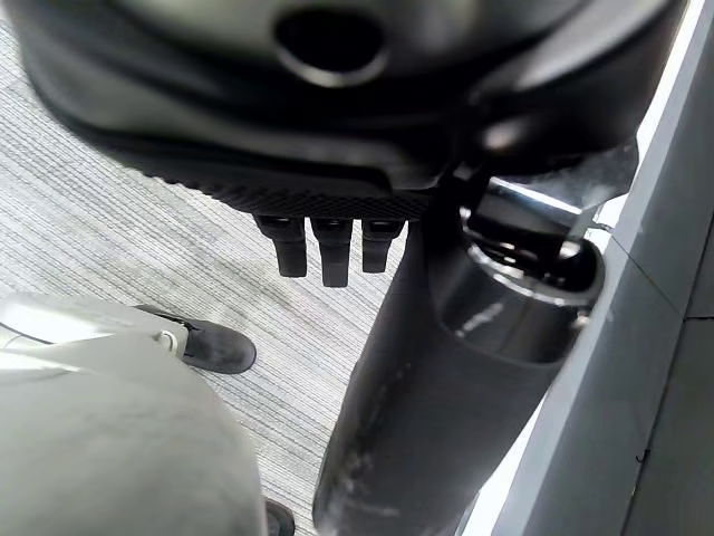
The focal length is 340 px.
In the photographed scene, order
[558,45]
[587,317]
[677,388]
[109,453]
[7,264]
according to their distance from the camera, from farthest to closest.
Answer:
[677,388], [7,264], [109,453], [587,317], [558,45]

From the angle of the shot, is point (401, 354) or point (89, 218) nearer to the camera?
point (401, 354)

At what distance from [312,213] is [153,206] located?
1.861ft

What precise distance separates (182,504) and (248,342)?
0.49m

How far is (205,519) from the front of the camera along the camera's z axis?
104 mm

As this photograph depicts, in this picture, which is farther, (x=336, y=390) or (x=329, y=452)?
(x=336, y=390)

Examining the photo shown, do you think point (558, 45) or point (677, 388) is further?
point (677, 388)

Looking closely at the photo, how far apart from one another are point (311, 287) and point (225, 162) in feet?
1.84

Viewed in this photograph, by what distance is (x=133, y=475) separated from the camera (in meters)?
0.10

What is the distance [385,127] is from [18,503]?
0.404ft

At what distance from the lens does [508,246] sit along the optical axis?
0.07 meters

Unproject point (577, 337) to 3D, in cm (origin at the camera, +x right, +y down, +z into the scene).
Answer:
(4.3, 1.2, 7.2)

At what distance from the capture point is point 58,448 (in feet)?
0.32

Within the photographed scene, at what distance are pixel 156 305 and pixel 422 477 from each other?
1.829 feet

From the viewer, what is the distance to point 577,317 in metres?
0.07

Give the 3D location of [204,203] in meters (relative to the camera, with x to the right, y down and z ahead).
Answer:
(-0.279, -0.125, 0.558)

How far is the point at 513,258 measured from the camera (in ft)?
0.24

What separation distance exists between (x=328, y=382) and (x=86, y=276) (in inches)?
16.04

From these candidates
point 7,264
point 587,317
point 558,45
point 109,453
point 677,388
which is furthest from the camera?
point 677,388

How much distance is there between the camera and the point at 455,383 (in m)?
0.08

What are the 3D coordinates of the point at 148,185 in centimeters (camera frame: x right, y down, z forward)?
(-35.4, -14.8, 53.3)

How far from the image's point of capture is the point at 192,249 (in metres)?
0.55

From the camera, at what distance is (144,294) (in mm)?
519
